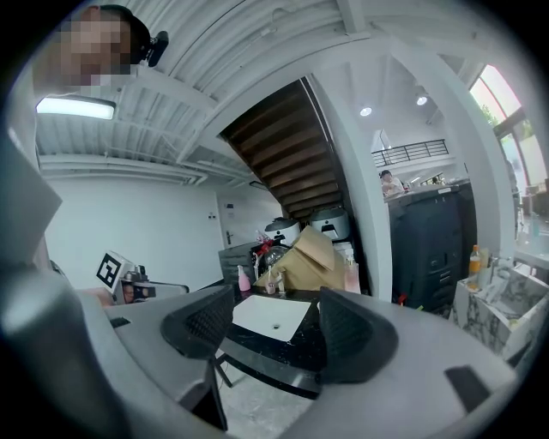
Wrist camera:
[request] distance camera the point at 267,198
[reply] 4.48 meters
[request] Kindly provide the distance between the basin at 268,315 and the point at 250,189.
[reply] 3.81 meters
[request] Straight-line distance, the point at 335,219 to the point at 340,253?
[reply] 0.56 meters
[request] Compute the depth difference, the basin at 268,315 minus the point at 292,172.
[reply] -1.60 meters
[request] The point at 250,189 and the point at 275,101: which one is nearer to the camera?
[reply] The point at 275,101
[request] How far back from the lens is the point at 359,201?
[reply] 1.18 meters
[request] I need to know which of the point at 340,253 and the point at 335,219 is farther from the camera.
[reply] The point at 335,219
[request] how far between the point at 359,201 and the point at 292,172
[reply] 1.34 meters
